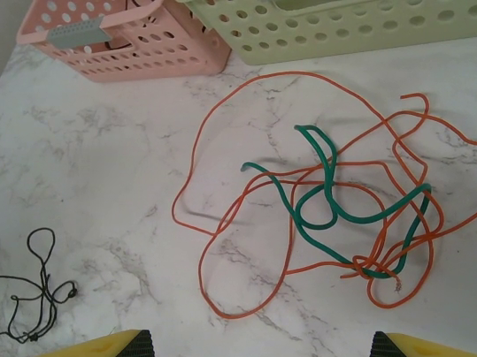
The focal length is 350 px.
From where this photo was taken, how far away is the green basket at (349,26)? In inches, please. Around 8.4 inches.
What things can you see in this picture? Two plastic baskets, several tangled cords and parts of the gripper over a marble-patterned surface.
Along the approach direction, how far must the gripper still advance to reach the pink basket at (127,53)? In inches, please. Estimated 10.5 inches.
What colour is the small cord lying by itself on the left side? The small cord on the left is black.
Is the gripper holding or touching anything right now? No, nothing visible
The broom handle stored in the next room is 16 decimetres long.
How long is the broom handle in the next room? 16 decimetres
